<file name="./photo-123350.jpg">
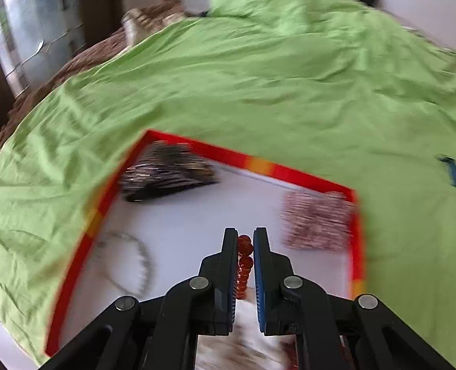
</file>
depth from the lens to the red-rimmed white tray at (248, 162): 277 mm
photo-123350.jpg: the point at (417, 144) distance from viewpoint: 381 mm
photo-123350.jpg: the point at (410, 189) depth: 314 mm
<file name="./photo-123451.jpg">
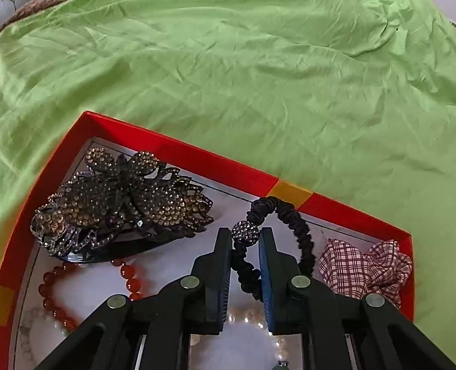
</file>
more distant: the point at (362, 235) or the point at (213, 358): The point at (362, 235)
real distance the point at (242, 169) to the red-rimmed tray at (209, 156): 21 mm
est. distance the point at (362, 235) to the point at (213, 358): 144 mm
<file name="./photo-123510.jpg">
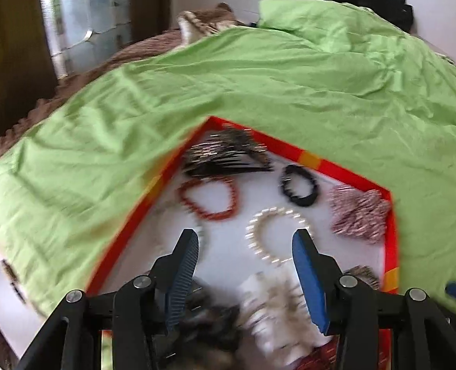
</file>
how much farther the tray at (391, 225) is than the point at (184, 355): 117 mm
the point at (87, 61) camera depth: 705 mm
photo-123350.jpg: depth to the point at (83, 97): 316 mm
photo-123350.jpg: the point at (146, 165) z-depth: 231 mm
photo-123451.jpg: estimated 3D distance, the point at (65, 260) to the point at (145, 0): 305 mm
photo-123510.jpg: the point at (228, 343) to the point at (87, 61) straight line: 958 mm
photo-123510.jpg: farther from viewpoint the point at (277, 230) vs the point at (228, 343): The point at (277, 230)
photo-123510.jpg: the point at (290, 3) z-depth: 506 mm
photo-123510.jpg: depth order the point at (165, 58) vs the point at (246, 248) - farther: The point at (165, 58)
